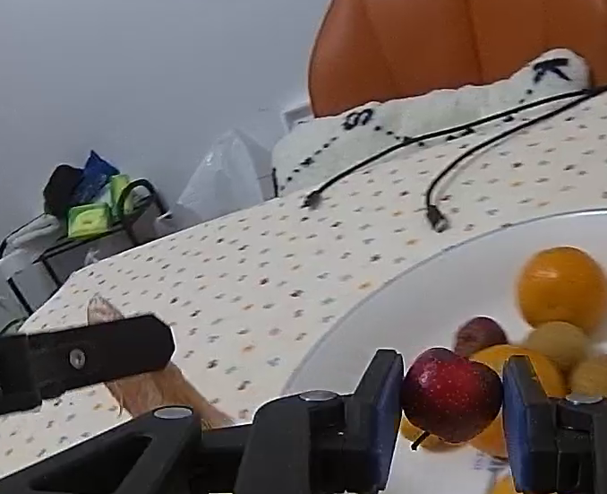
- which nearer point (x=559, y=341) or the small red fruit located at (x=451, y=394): the small red fruit located at (x=451, y=394)
